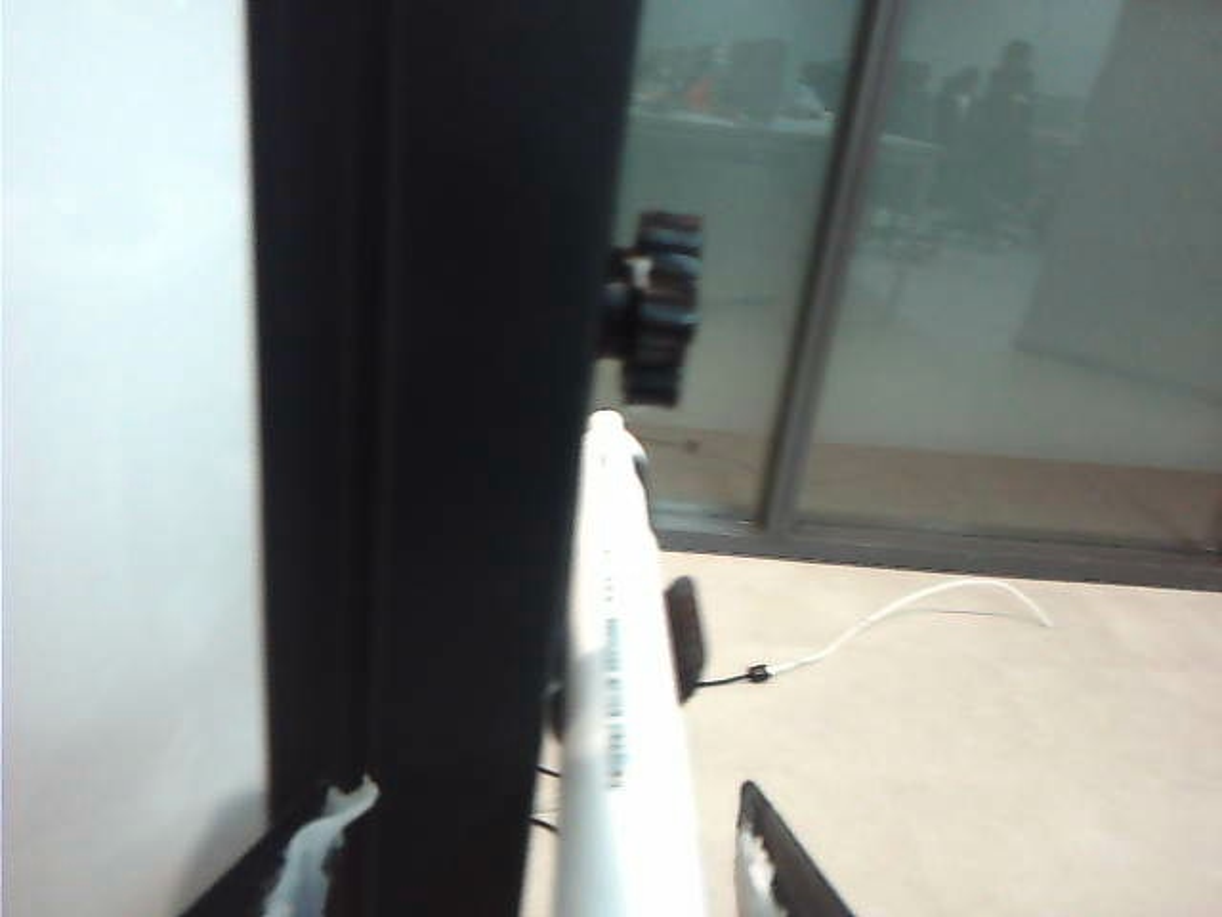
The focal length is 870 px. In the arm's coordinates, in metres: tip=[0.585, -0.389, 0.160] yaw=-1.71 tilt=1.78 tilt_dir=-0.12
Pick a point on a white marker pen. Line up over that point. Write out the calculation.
White marker pen: at (623, 726)
Going straight down, the gripper lands at: (540, 793)
Gap right in the picture ≈ 0.008 m
Gap up in the picture ≈ 0.004 m
Picture right, in the arm's axes = (cos(yaw), sin(yaw)) = (cos(-1.71), sin(-1.71)) = (-0.139, -0.990)
Picture up, in the arm's axes = (-sin(yaw), cos(yaw)) = (0.990, -0.139)
Move = gap right × picture right + gap up × picture up = 0.008 × (-0.139, -0.990) + 0.004 × (0.990, -0.139) = (0.003, -0.008) m
Goal = tip + move = (0.585, -0.389) + (0.003, -0.008) = (0.588, -0.397) m
Distance to move = √(0.003² + (-0.008)²) = 0.009 m
Lined up before moving (within 0.02 m)? 0.009 < 0.02, so yes
